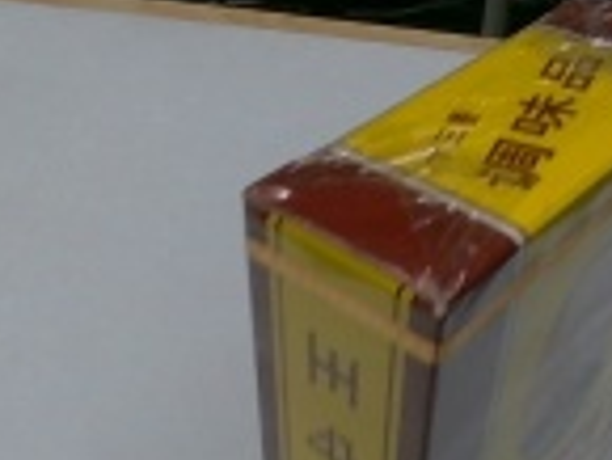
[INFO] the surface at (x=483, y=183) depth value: 8.4 cm
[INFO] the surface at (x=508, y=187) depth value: 8.4 cm
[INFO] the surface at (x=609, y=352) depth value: 11.4 cm
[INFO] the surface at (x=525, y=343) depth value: 9.0 cm
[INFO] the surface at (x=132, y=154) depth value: 32.5 cm
